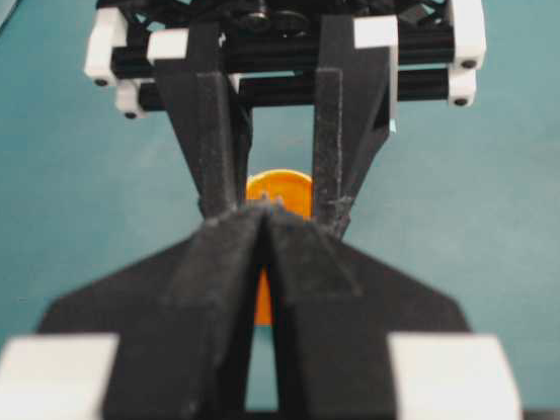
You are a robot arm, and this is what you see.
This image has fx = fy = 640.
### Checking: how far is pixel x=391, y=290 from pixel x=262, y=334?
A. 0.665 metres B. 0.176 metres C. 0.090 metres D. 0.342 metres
D. 0.342 metres

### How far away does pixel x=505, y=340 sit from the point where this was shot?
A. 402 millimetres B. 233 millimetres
A. 402 millimetres

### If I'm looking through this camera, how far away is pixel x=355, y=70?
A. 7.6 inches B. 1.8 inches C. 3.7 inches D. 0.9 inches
A. 7.6 inches

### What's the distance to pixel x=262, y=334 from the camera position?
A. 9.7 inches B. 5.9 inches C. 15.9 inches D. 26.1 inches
C. 15.9 inches

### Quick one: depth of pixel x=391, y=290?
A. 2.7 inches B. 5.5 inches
A. 2.7 inches

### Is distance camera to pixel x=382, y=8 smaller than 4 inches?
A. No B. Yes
A. No

